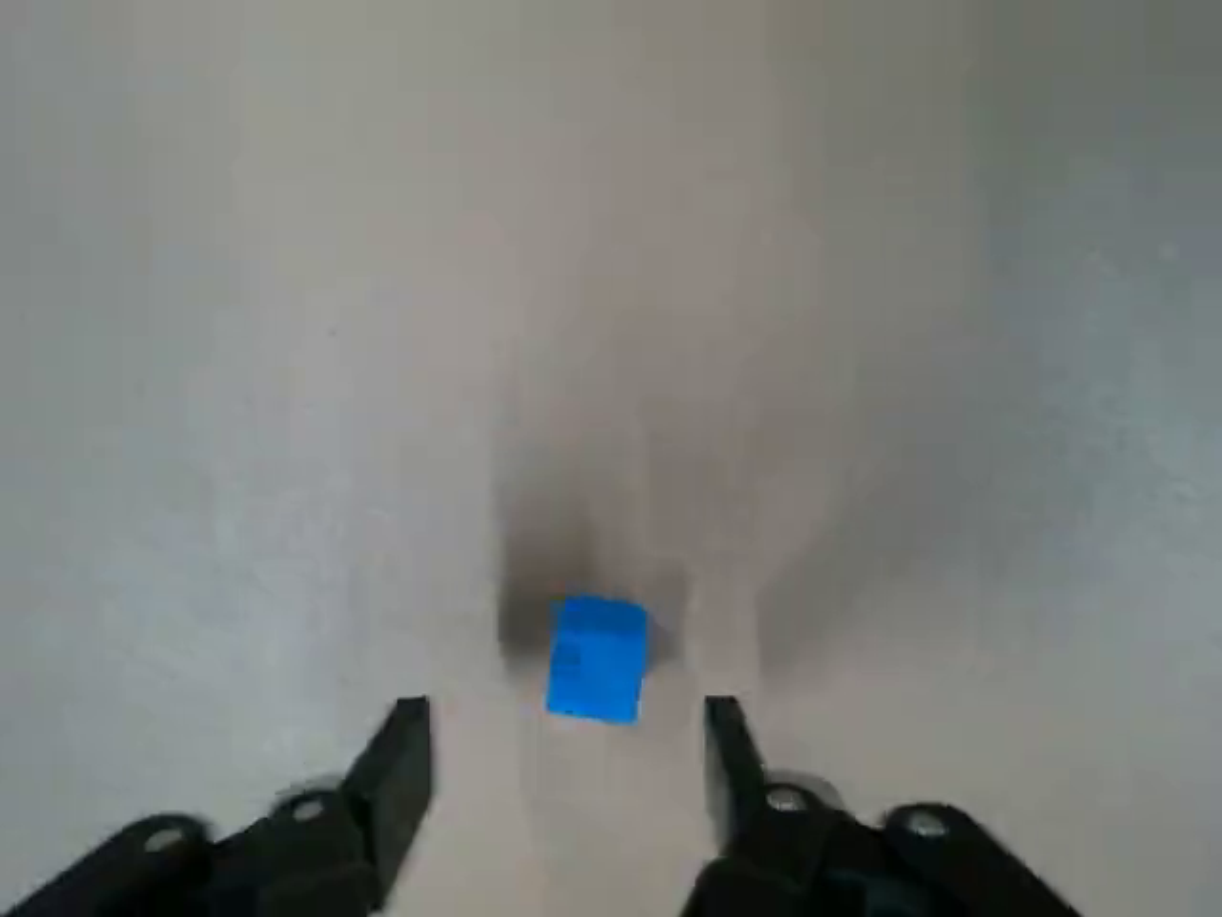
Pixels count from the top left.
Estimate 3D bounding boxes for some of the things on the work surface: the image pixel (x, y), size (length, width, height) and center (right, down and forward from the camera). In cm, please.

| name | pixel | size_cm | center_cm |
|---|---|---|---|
| blue cube | [598, 665] | [2.0, 1.9, 2.5] | [-0.3, 4.2, 16.3] |

